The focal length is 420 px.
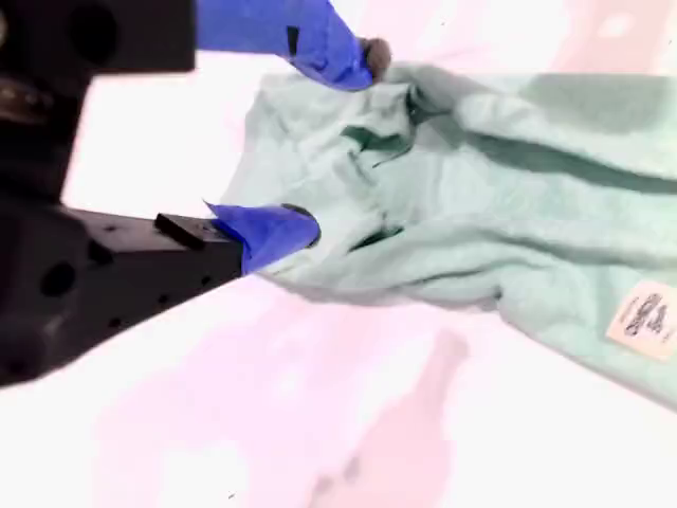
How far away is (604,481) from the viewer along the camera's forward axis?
131 millimetres

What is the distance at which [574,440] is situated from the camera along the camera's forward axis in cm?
13.6

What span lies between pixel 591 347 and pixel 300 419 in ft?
0.446

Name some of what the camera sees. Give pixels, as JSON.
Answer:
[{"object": "tag", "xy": [641, 315]}]

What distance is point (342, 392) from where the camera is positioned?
19.6 centimetres

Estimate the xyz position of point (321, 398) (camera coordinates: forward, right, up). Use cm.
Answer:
(20.3, -1.0, -6.8)

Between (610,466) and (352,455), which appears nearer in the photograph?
(610,466)

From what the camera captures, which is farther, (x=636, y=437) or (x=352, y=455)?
(x=352, y=455)

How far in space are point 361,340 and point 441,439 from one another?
0.182 feet

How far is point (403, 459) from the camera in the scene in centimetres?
16.9

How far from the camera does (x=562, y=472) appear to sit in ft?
0.450

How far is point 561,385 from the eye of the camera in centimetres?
14.1

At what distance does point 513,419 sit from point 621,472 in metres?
0.033

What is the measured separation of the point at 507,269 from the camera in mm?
159

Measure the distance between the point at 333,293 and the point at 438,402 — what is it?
0.237 feet

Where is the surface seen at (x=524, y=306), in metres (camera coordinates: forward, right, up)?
(0.150, 0.066, -0.017)

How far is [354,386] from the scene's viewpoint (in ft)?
0.632

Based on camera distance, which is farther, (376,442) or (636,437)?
(376,442)
